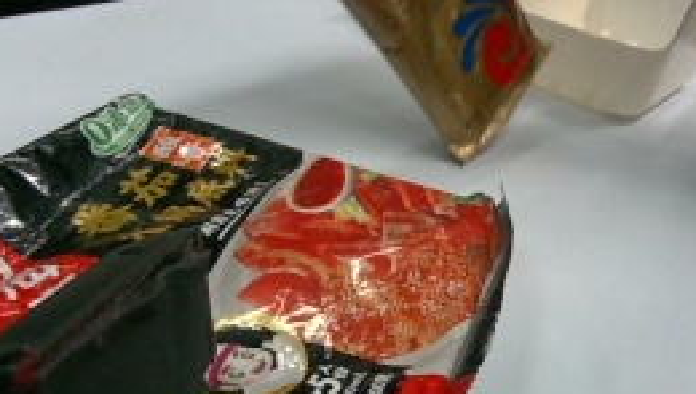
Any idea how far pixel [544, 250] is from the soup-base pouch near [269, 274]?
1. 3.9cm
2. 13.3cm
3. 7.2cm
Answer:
2
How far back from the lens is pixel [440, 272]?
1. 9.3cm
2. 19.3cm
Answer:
2
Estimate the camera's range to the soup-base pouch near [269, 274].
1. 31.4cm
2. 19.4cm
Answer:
2
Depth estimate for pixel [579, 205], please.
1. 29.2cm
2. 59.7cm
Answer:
1
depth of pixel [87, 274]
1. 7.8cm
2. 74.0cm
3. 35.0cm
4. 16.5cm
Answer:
1
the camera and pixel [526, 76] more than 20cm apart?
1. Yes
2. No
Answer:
1
